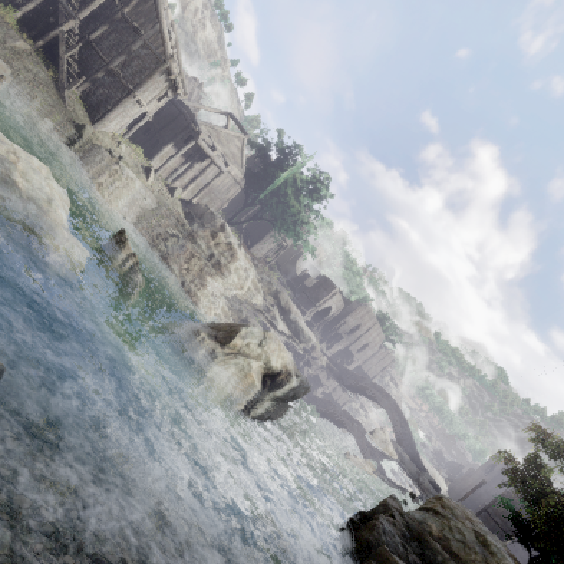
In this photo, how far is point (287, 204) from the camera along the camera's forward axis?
163ft

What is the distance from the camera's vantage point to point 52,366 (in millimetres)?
9548

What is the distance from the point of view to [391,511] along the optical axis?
1745 centimetres

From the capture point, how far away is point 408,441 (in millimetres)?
55771

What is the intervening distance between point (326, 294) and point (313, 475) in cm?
4256

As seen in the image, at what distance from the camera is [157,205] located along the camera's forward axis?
3249 centimetres

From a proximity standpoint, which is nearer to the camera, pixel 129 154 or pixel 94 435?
pixel 94 435

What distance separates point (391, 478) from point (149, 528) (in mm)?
38229

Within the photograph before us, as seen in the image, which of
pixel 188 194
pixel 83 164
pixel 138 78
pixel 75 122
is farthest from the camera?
pixel 188 194

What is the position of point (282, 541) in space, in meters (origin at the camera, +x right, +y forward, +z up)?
(-0.08, 11.97, -6.28)

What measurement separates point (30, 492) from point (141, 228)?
74.5 feet

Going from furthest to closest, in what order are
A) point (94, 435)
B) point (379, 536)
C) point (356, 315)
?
1. point (356, 315)
2. point (379, 536)
3. point (94, 435)

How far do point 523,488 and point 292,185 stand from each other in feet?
110

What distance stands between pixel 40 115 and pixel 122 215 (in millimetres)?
6786

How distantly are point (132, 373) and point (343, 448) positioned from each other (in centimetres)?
2381

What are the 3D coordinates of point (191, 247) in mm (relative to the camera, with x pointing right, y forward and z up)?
(-7198, 35401, 2819)

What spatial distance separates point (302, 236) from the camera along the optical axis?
4993 centimetres

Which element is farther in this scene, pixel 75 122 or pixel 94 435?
pixel 75 122

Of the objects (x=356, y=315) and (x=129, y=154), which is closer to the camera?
(x=129, y=154)

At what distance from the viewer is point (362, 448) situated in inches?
1737

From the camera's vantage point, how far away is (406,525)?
1763 cm

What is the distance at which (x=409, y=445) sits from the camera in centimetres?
5557

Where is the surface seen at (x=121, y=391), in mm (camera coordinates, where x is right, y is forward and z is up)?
(-4227, 11939, -2790)
